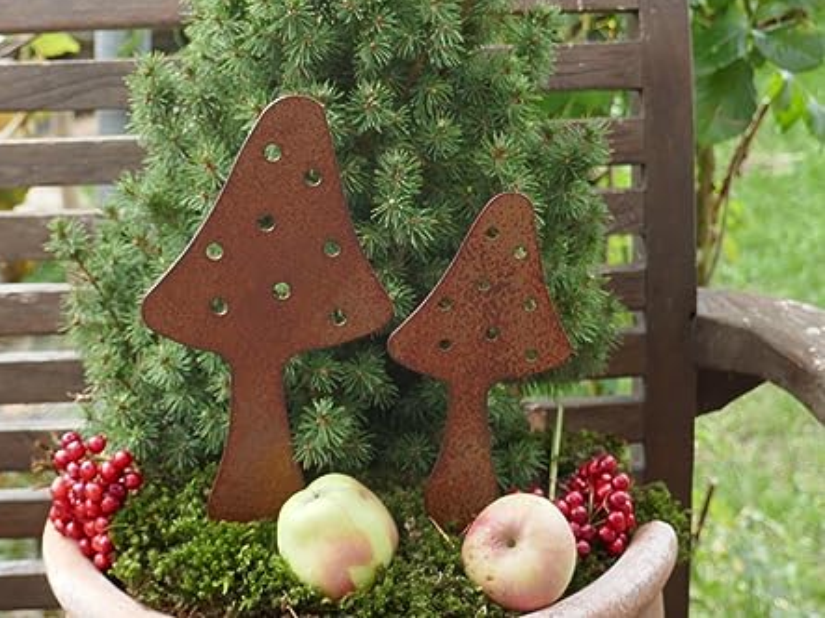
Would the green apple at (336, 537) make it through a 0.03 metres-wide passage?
no
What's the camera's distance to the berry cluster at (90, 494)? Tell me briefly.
Approximately 1.5 metres.
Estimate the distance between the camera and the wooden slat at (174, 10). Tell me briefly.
The depth is 1.8 metres.
